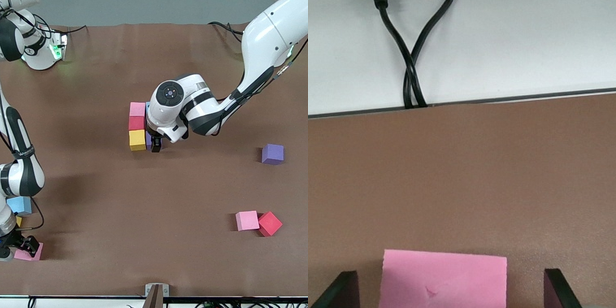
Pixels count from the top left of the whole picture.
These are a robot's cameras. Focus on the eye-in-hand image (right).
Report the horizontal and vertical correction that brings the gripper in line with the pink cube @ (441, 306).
Left 4mm; down 9mm
